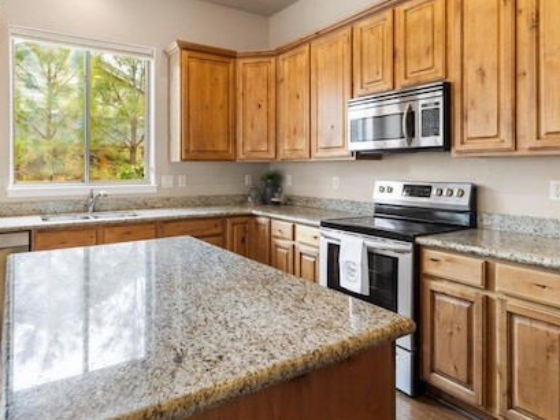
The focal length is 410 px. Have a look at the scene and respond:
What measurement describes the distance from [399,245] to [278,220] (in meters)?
1.33

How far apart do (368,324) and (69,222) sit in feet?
8.63

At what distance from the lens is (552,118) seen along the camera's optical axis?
7.06 ft

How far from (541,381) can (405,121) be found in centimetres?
161

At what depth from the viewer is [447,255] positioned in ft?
7.68

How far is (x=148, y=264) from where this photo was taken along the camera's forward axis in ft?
5.23

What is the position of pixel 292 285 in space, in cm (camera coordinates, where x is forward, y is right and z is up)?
(138, 4, -24)

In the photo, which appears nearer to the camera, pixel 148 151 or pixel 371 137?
pixel 371 137

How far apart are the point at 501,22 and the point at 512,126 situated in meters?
0.58

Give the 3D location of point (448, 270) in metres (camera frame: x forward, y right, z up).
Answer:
(2.33, 0.90, -0.32)

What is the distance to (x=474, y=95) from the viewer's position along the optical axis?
8.11 feet

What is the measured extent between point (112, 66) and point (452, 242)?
11.0 feet

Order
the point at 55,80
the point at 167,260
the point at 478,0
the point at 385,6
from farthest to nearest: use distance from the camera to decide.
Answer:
the point at 55,80, the point at 385,6, the point at 478,0, the point at 167,260

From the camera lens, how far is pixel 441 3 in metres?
2.59

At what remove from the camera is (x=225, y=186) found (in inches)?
175

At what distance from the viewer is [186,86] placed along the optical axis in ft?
12.5

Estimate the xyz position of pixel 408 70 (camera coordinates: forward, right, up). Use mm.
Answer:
(2830, 871, 963)

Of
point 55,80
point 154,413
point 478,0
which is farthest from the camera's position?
point 55,80

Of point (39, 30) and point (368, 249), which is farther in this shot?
point (39, 30)

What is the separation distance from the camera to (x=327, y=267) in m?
3.04

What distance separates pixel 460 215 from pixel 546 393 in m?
1.15

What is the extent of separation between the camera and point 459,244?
89.0 inches
